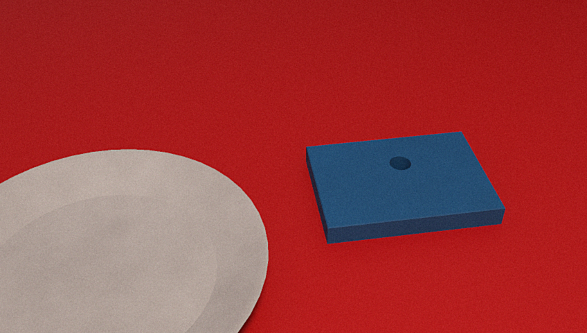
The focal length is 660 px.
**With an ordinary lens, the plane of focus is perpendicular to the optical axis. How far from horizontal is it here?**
50 deg

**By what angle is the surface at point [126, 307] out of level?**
0 deg

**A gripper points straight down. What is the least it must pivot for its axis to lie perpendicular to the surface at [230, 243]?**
26 deg

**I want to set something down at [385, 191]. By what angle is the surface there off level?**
0 deg

